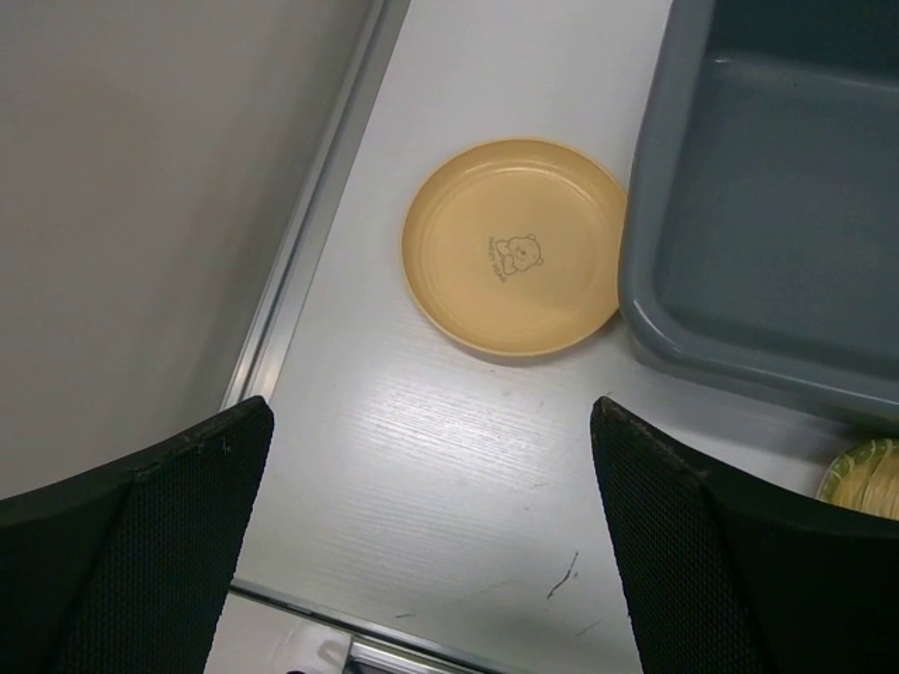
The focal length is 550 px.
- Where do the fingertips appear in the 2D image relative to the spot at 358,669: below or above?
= above
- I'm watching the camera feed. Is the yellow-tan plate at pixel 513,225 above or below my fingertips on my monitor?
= above
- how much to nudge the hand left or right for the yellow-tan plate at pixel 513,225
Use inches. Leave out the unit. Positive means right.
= 2.3
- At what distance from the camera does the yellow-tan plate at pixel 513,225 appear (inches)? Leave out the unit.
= 19.1
